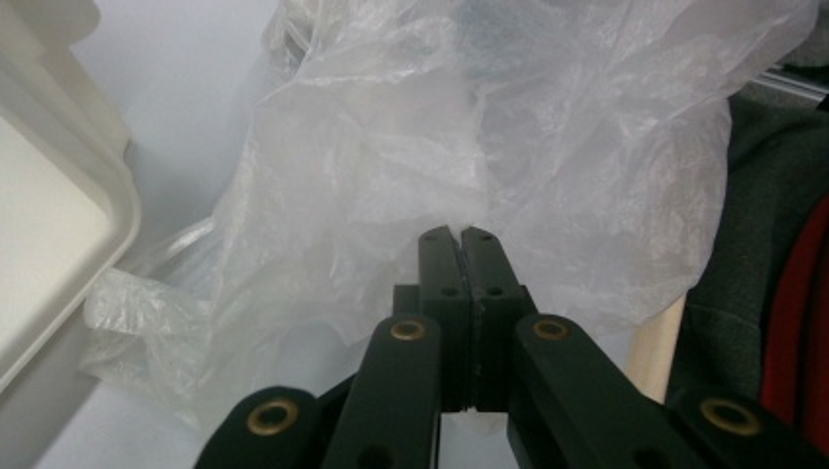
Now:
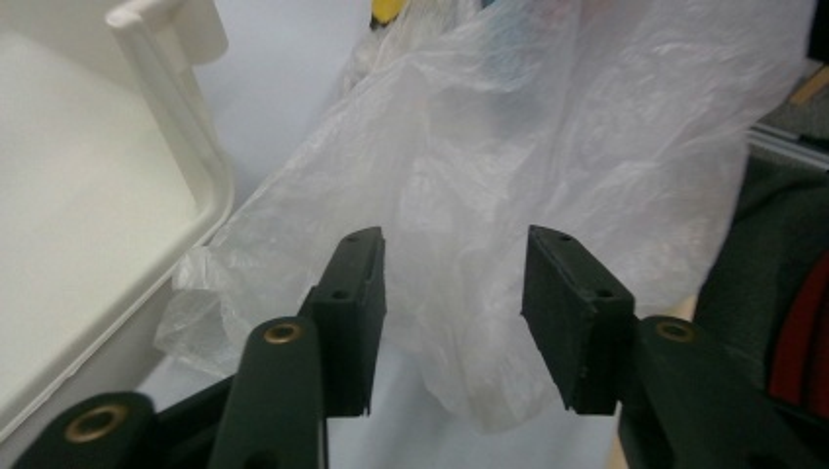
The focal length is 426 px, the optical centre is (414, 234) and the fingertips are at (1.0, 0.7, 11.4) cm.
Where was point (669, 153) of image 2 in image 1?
[656, 124]
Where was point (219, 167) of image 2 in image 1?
[112, 175]
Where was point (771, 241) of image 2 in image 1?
[765, 193]
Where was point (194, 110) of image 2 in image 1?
[63, 111]
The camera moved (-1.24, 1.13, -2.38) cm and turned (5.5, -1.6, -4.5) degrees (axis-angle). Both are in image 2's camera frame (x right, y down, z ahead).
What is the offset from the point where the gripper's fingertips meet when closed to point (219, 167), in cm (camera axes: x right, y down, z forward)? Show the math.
In image 1: (112, 175)
Lens distortion: small
With the camera's turn undone = (112, 175) rotated by (-5.5, 1.6, 4.5) degrees = (136, 195)
Disparity in x = 136 - 219 = -83 px
Pixels from centre = 136 - 414 = -278 px
Depth = (focal length * move right - pixels from centre * move ahead) / disparity = (426 * (-1.24) - (-278) * (-2.38)) / (-83) = (-528.24 - 661.64) / (-83) = -1189.88 / (-83) = 14.3 cm
Right of the camera = (x - centre x) * depth / focal length = (219 - 414) * 14.3 / 426 = -6.5 cm
Down from the camera = (y - centre y) * depth / focal length = (167 - 234) * 14.3 / 426 = -2.2 cm
From the fingertips = (right, down, depth) - fingertips = (-6.5, -2.2, 14.3) - (1.0, 0.7, 11.4) = (-7.5, -2.9, 2.9) cm
Is that point where the fingertips would close? no
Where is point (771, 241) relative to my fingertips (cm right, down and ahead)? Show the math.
In image 1: (765, 193)
Lens distortion: small
With the camera's turn undone = (765, 193) rotated by (-5.5, 1.6, 4.5) degrees = (785, 262)
Disparity in y = 262 - 241 = 21 px
Pixels from centre = 262 - 234 = 28 px
Depth = (focal length * move down - pixels from centre * move ahead) / disparity = (426 * 1.13 - 28 * (-2.38)) / 21 = (481.38 - (-66.64)) / 21 = 548.02 / 21 = 26.1 cm
Right of the camera ≈ 22.1 cm
Down from the camera ≈ 0.4 cm
From the fingertips = (right, down, depth) - fingertips = (22.1, 0.4, 26.1) - (1.0, 0.7, 11.4) = (21.1, -0.3, 14.7) cm
Is that point where the fingertips would close? no
